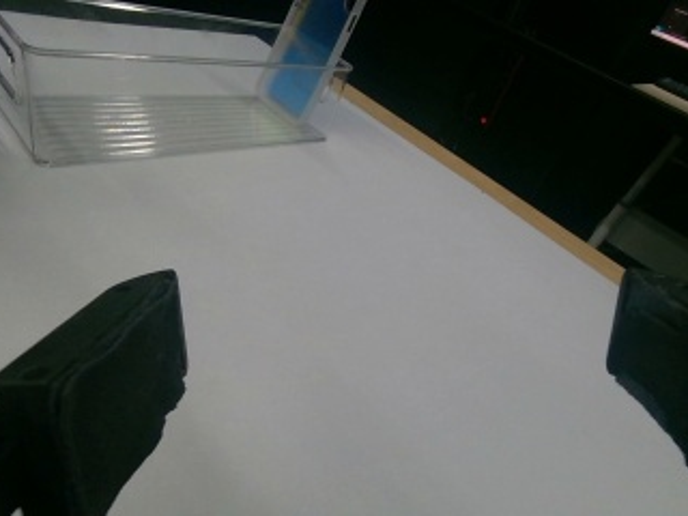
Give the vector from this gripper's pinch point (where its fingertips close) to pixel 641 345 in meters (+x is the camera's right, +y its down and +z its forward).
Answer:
(0.040, 0.009, -0.032)

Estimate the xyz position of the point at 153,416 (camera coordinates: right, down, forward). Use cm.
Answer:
(-2.9, 2.4, 7.1)

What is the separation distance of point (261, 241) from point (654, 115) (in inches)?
39.76

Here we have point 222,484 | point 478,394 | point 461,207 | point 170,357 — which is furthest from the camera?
point 461,207

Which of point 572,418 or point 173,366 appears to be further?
point 572,418

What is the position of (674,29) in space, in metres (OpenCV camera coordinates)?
(0.962, -0.668, 1.325)

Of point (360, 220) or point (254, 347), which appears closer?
point (254, 347)

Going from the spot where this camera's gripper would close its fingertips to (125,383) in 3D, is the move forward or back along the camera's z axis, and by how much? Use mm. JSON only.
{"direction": "back", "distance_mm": 49}

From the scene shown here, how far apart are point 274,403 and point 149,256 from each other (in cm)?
11.3

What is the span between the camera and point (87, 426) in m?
0.056

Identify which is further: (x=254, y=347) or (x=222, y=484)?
(x=254, y=347)

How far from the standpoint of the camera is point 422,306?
308mm

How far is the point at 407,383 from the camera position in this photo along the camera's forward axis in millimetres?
252

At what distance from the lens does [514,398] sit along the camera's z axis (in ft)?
0.878

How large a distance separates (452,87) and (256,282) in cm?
146.3

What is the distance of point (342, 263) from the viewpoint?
317 millimetres

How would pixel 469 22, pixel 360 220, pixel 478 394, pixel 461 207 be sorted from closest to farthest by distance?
pixel 478 394
pixel 360 220
pixel 461 207
pixel 469 22

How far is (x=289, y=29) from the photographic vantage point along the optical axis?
453 mm

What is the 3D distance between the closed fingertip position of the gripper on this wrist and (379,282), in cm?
20.1

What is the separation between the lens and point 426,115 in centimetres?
163.5

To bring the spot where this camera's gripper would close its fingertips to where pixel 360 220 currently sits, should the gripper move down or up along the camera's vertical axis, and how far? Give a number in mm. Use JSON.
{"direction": "up", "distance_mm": 36}

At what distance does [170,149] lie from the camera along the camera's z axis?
13.97 inches

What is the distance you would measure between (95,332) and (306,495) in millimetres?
155

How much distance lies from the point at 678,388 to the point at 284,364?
0.187 metres

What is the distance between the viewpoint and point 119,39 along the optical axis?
0.374m

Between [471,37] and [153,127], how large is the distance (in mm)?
1355

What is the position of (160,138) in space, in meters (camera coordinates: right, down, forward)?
(-0.140, -0.091, 0.359)
